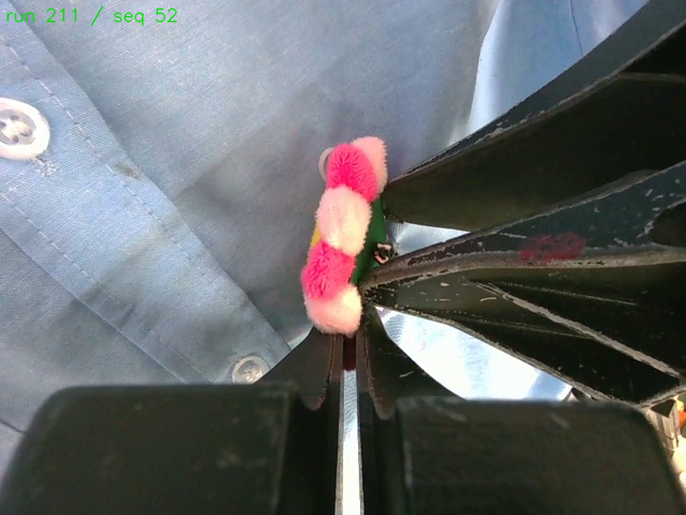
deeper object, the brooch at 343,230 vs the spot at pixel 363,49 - The spot at pixel 363,49.
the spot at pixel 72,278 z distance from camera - 0.09 meters.
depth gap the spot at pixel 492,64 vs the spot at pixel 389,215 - 0.03 meters.
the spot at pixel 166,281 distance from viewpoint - 0.11 meters.
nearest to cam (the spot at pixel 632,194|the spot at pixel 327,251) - The spot at pixel 632,194.
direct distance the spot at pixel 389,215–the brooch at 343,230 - 0.04 meters.
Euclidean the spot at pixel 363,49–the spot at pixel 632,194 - 0.09 meters.
